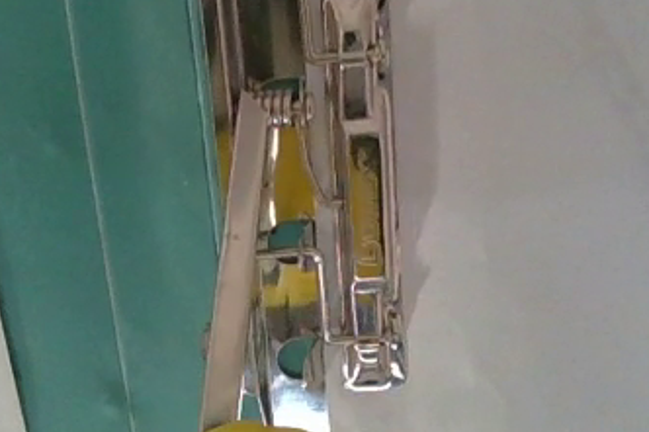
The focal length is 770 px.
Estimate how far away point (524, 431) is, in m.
0.14
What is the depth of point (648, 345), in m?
0.14
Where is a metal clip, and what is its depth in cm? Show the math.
Location: (305, 303)
Edges: (222, 164), (394, 161)
Size in the image = sqrt((394 - 222)^2 + (164 - 161)^2) = 172 px
Physical size: about 2.8 cm
Distance from the camera = focal length * physical size / size in the image = 770 * 2.8 / 172 = 12.5 cm
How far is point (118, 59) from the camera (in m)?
0.13
